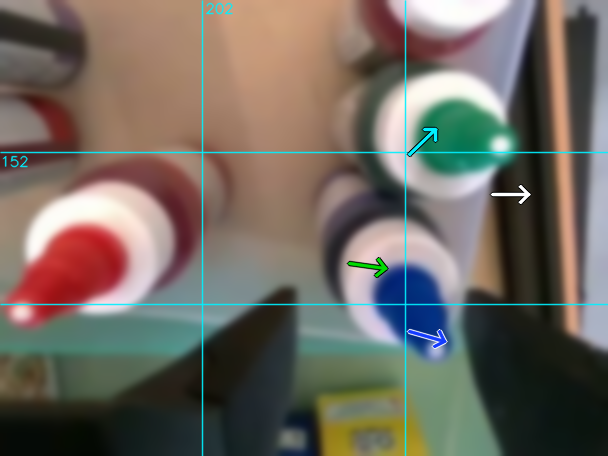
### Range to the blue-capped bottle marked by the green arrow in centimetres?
approx. 10.0 cm

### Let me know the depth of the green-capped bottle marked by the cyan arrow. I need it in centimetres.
approx. 8.8 cm

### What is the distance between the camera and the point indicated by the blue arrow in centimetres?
approx. 8.1 cm

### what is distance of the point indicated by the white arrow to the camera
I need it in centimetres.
approx. 17.8 cm

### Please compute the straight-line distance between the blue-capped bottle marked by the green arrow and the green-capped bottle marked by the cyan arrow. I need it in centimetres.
approx. 3.2 cm

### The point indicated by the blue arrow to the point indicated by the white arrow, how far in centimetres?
approx. 12.2 cm

